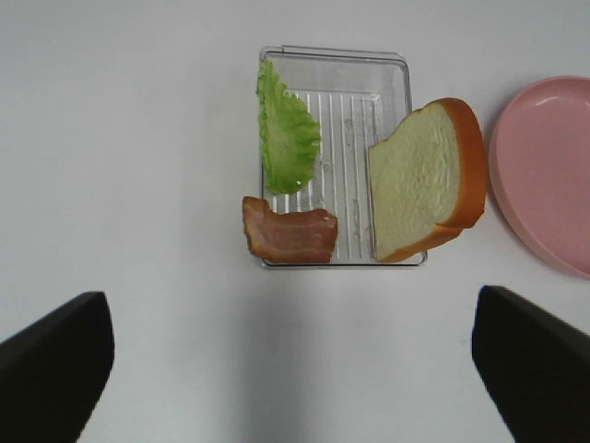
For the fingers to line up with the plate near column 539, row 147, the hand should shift 25 cm right.
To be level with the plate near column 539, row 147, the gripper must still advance 34 cm.
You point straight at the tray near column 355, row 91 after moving 7 cm right and 1 cm up.
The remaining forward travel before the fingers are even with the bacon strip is 25 cm.
